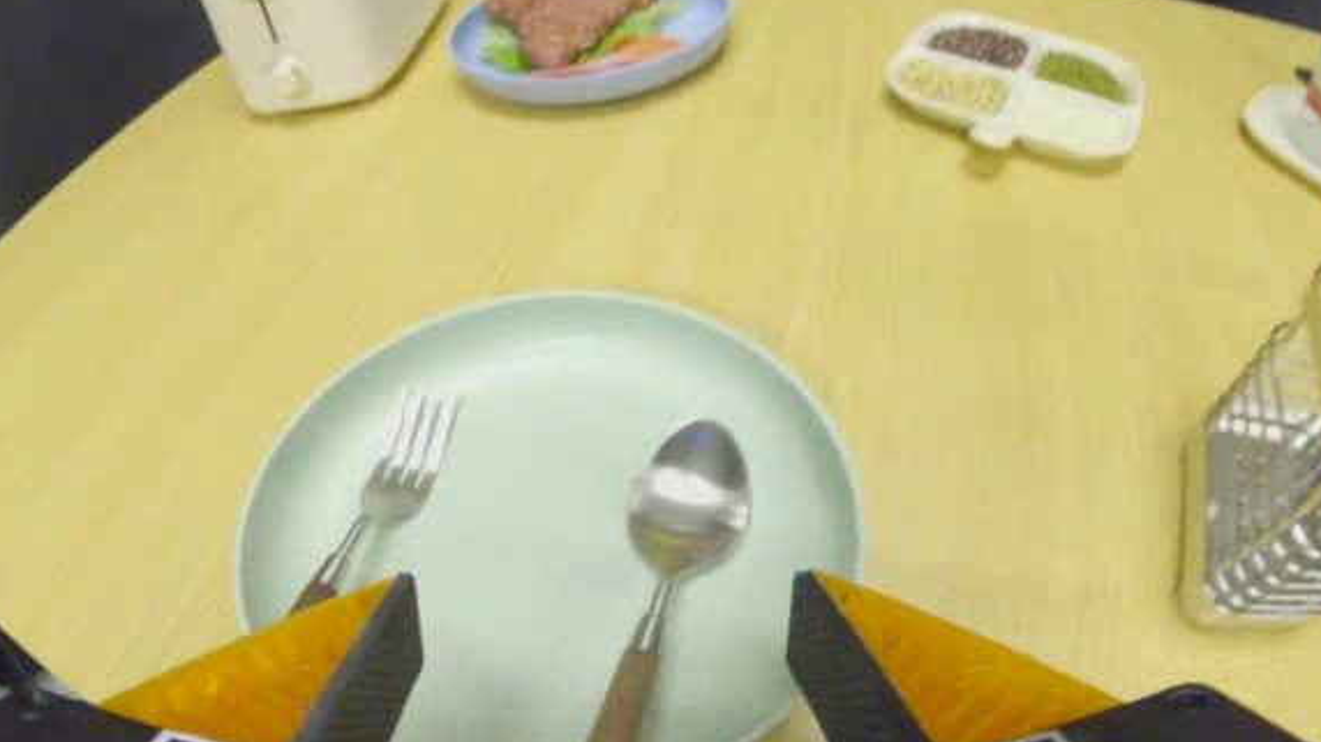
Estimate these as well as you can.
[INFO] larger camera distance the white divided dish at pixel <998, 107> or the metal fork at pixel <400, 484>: the white divided dish
